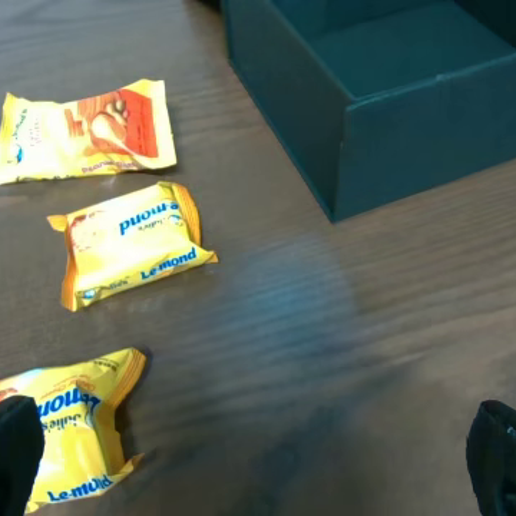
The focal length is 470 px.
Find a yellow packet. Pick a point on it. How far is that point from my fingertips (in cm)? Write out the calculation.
Where the fingertips would meet: at (246, 423), depth ≈ 9.5 cm
Yellow packet: at (99, 135), depth ≈ 28.0 cm
Forward = object depth − fingertip depth = 28.0 − 9.5 = 18.5 cm
Right of the fingertips ≈ -9.1 cm
Down from the fingertips ≈ -10.8 cm
Total distance = √(forward² + right² + down²) = √(18.5² + (-9.1)² + (-10.8)²) = 23.3 cm
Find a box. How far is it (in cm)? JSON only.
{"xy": [412, 91], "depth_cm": 20.3}
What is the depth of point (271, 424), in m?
0.200
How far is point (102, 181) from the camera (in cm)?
29.6
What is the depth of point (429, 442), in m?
0.191
